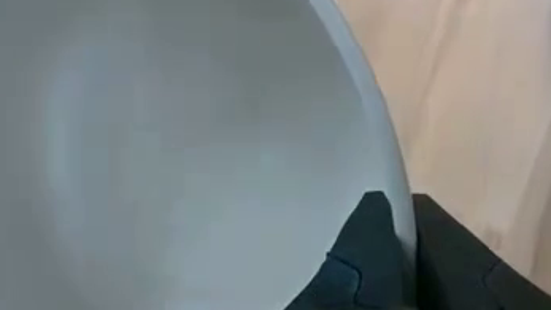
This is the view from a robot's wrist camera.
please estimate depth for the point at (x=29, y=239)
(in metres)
That's 0.169 metres.
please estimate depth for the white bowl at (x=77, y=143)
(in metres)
That's 0.165 metres.
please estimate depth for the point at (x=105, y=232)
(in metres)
That's 0.167 metres.
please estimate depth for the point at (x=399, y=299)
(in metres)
That's 0.065 metres.
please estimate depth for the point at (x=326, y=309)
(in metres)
That's 0.063 metres.
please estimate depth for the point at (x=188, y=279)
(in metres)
That's 0.160 metres.
